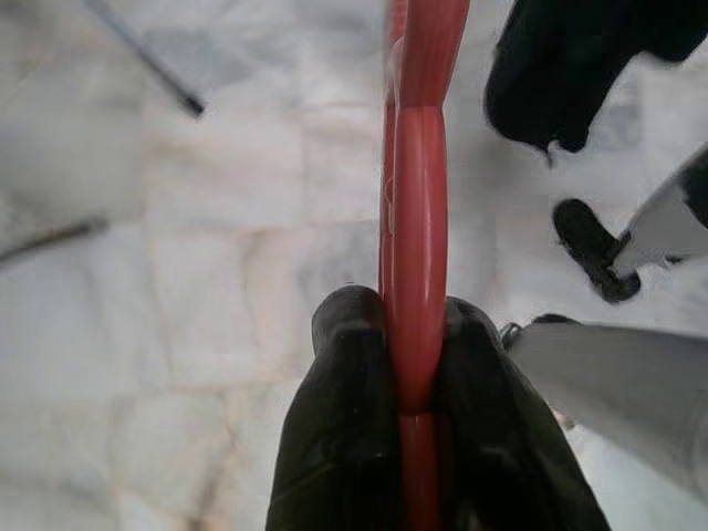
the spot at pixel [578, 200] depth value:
73.6 cm.
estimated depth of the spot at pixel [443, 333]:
7.1 cm.
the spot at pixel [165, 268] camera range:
75.7 cm.
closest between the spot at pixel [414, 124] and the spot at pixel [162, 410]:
The spot at pixel [414, 124].
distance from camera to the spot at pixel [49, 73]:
80.6 cm.
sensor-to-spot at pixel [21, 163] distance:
80.0 cm.
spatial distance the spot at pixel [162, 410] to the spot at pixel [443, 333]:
78.1 cm.
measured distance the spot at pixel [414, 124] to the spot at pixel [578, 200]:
75.9 cm.
